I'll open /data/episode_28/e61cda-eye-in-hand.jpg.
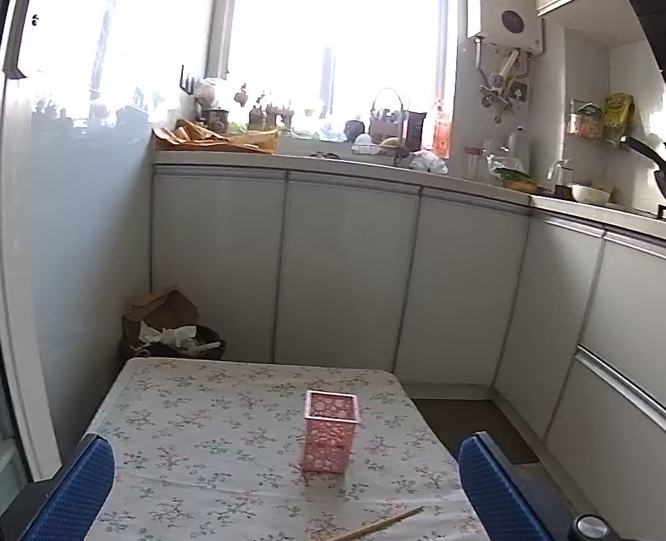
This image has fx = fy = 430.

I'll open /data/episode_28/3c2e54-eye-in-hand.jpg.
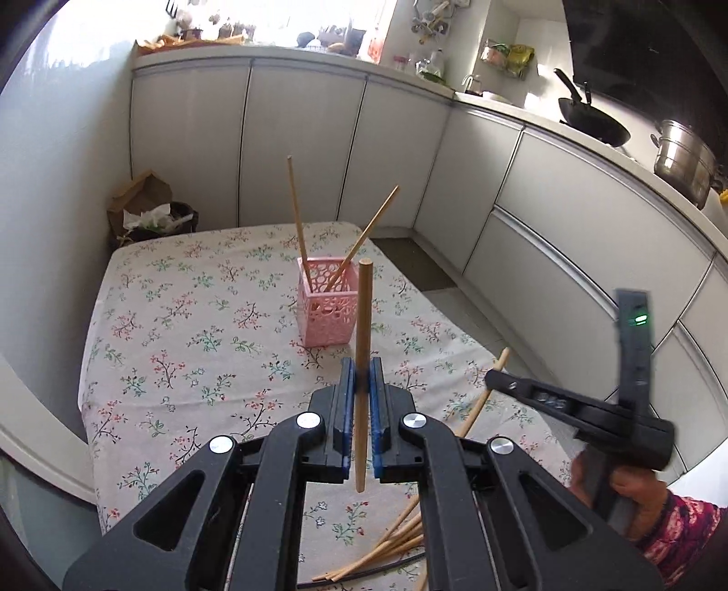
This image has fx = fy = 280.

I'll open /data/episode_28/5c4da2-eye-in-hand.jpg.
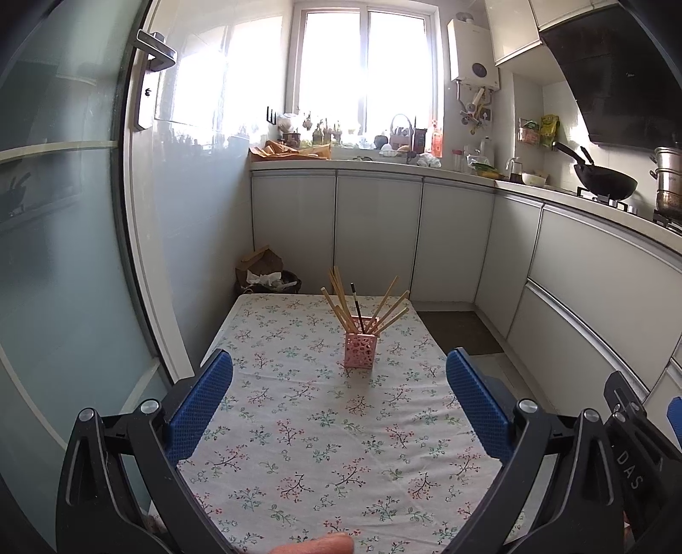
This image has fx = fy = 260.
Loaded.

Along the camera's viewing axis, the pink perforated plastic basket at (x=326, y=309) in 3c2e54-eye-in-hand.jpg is 0.34 m out.
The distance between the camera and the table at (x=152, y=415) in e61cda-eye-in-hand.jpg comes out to 0.65 m.
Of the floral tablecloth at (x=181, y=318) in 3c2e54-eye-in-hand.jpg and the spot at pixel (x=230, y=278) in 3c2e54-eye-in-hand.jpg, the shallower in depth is the floral tablecloth at (x=181, y=318) in 3c2e54-eye-in-hand.jpg.
